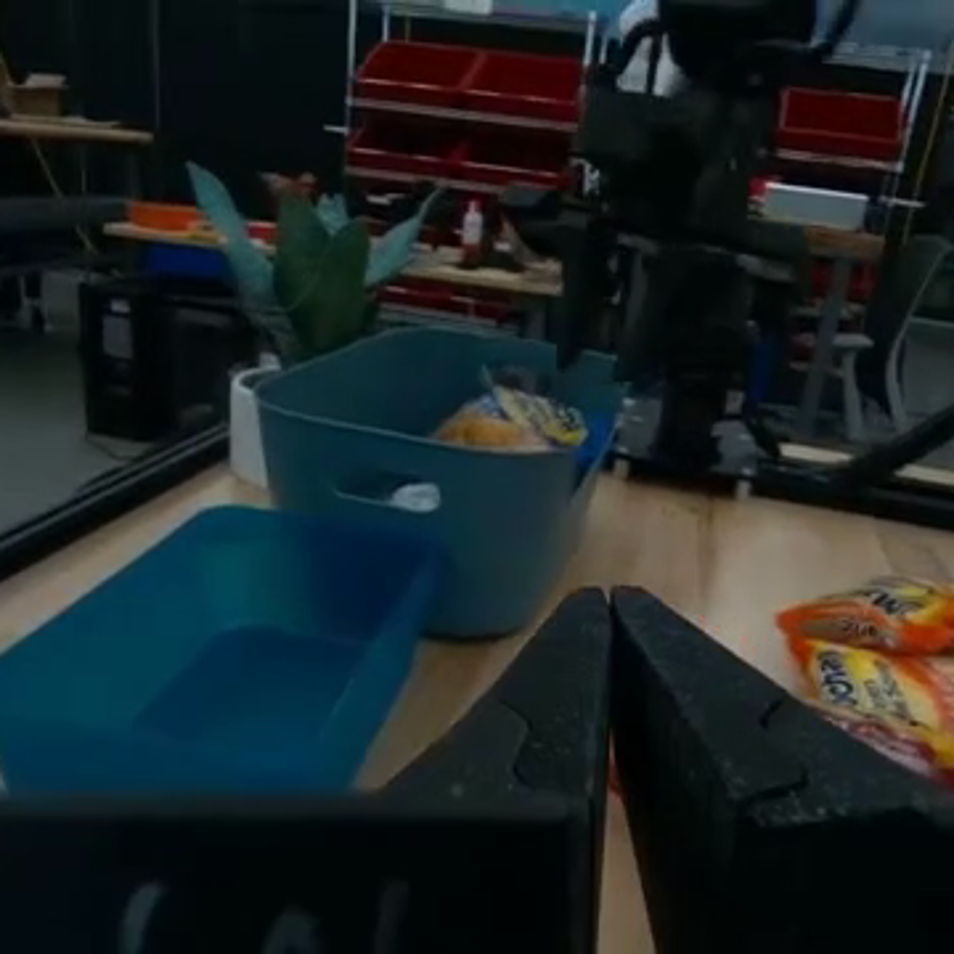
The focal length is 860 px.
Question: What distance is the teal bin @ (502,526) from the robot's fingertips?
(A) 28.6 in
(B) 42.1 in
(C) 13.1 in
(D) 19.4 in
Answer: C

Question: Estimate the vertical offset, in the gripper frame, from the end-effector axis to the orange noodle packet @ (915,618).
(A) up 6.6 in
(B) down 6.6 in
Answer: B

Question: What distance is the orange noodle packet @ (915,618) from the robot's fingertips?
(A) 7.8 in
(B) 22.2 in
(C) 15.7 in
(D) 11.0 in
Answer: C

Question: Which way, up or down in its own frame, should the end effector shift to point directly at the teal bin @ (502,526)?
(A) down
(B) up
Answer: A

